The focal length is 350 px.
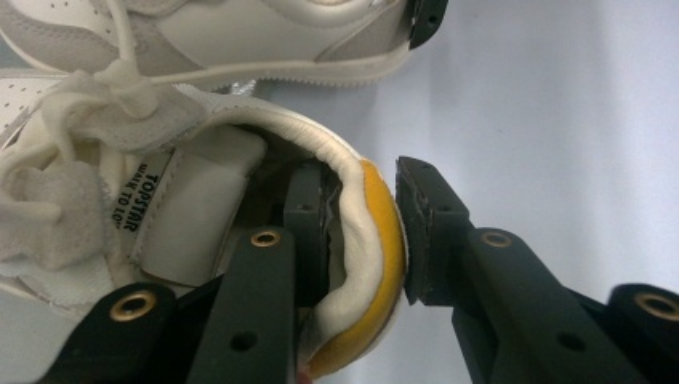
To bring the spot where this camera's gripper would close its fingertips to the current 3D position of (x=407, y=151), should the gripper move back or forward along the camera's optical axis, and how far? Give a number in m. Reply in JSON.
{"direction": "forward", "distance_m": 0.062}

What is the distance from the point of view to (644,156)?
6.33 inches

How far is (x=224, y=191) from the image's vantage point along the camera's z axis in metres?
0.096

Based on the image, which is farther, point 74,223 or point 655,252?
point 655,252

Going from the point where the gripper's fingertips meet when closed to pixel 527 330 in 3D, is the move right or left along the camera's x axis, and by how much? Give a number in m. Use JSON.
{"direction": "right", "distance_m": 0.023}

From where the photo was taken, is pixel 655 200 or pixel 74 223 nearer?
pixel 74 223

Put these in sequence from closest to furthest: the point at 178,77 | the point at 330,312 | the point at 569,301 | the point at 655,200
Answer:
1. the point at 569,301
2. the point at 330,312
3. the point at 178,77
4. the point at 655,200

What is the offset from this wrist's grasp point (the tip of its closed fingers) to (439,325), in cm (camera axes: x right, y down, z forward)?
(3.7, 6.1, 3.8)

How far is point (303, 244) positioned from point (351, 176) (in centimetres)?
2.2

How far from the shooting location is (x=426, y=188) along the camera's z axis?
87 millimetres

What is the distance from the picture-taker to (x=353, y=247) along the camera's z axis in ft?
0.269

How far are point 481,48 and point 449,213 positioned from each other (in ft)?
0.473

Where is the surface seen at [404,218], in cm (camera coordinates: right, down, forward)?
(1.8, 0.7, 9.6)

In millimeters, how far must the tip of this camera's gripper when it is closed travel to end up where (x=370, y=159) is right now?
64

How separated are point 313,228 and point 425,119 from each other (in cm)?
11.6

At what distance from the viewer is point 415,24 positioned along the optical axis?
127 millimetres

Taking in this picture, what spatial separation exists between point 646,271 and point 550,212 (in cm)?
4.4

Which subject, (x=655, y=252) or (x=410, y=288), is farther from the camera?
(x=655, y=252)

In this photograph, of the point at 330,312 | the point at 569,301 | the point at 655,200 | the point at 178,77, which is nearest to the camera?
the point at 569,301

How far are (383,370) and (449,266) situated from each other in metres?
0.085

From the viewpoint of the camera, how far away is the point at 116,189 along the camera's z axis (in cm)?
8.7

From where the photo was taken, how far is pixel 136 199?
90mm

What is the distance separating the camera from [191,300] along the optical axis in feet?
0.218

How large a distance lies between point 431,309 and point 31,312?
0.180m

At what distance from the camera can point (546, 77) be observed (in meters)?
0.176

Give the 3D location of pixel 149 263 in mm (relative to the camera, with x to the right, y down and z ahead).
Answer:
(-50, 19, 91)

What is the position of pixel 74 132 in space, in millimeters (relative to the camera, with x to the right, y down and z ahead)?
(-63, -14, 82)
